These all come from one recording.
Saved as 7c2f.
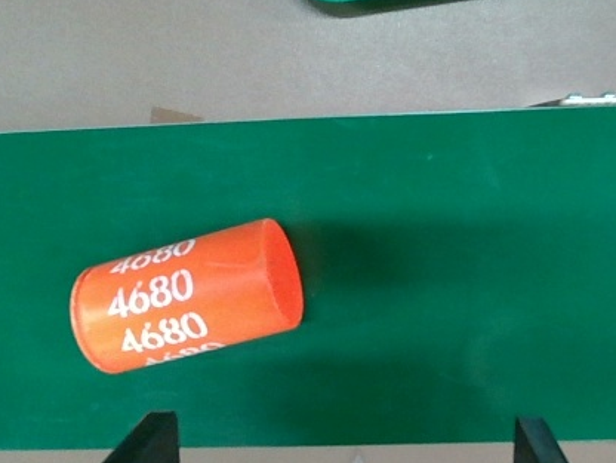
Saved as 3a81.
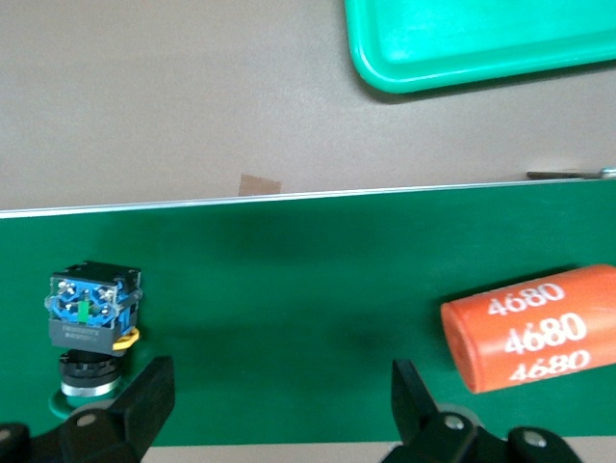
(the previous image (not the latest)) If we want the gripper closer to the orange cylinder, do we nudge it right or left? left
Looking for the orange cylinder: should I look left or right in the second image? right
